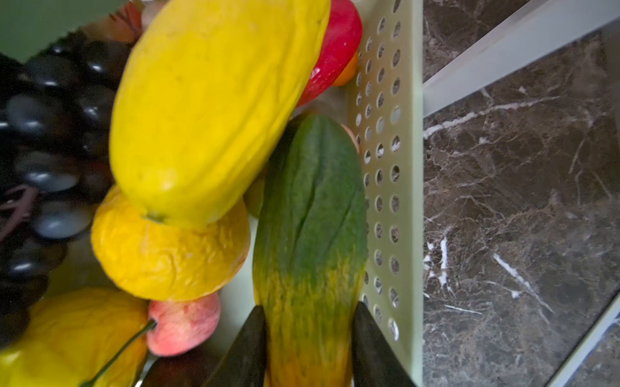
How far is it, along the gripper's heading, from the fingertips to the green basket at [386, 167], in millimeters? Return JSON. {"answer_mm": 52}
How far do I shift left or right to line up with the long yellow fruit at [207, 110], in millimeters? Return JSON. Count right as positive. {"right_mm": -26}
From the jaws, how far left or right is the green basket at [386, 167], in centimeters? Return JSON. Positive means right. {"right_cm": 4.4}
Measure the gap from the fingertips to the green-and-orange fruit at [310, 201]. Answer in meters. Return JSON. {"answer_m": 0.051}
